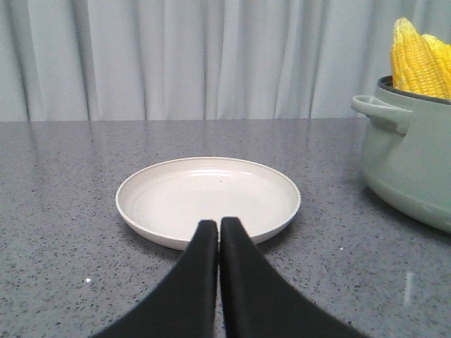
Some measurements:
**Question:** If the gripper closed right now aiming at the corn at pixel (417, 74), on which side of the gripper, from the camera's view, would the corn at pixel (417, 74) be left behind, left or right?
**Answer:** right

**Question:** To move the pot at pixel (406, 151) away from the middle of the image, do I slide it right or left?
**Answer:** right

